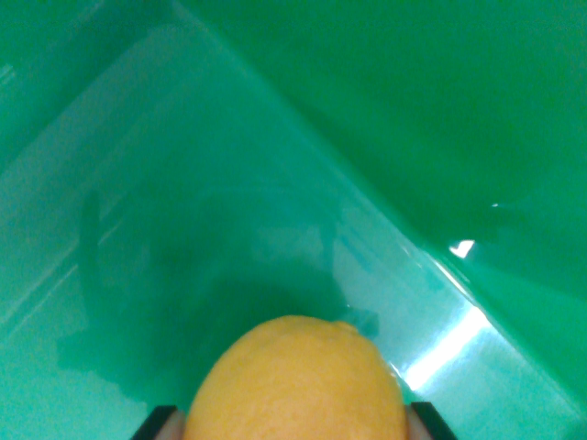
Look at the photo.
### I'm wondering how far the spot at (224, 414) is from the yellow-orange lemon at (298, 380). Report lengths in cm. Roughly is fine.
2 cm

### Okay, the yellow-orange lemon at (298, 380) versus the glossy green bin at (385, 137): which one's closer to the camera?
the yellow-orange lemon

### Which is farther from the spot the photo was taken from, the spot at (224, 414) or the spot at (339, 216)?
the spot at (339, 216)

